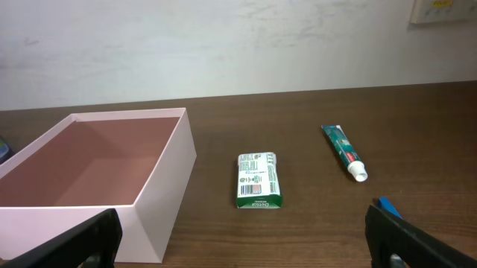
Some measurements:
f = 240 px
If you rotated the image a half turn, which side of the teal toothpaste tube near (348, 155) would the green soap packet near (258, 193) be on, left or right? right
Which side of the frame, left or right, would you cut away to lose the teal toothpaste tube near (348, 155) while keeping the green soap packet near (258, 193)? right
